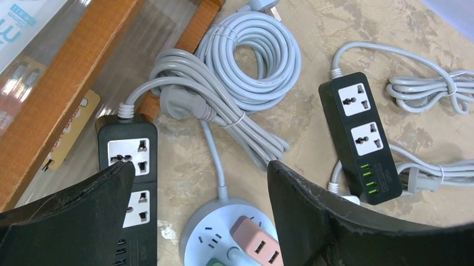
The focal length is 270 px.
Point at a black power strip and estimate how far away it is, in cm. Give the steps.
Pixel: (348, 101)
Edge pixels: (339, 77), (380, 202)
Apparent size = sqrt((380 - 339)^2 + (202 - 77)^2) = 132 px
True size ≈ 15.7 cm
Depth = focal length * true size / apparent size = 270 * 15.7 / 132 = 32.1 cm
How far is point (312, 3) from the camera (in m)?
0.349
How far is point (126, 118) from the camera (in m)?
0.230
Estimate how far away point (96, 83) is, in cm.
27.7
